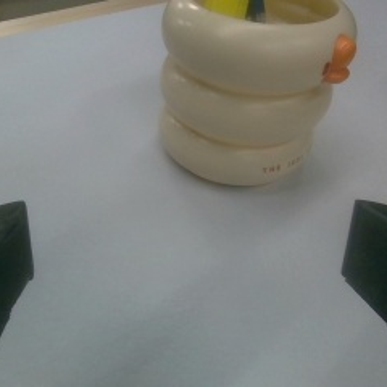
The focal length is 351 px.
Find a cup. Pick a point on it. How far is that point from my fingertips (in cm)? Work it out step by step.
Where the fingertips would meet: pixel (183, 217), depth ≈ 11.4 cm
Cup: pixel (250, 97), depth ≈ 17.6 cm
Forward = object depth - fingertip depth = 17.6 - 11.4 = 6.2 cm
Right of the fingertips ≈ 3.9 cm
Down from the fingertips ≈ -5.6 cm
Total distance = √(forward² + right² + down²) = √(6.2² + 3.9² + (-5.6)²) = 9.2 cm
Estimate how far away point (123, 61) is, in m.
0.337
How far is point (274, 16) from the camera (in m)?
0.222
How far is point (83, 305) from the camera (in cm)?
16.8
